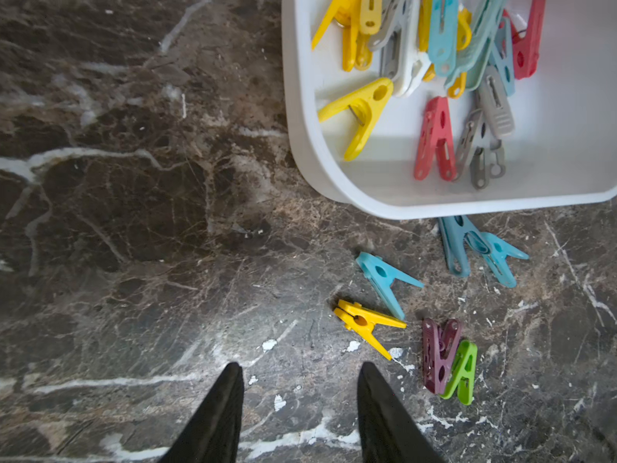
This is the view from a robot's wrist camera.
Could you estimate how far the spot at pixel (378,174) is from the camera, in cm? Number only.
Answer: 18.6
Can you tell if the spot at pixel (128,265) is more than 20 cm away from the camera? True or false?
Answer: false
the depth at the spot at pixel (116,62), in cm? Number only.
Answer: 13.1
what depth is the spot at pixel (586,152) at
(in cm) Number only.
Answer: 20.2
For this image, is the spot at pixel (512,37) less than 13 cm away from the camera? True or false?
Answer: false
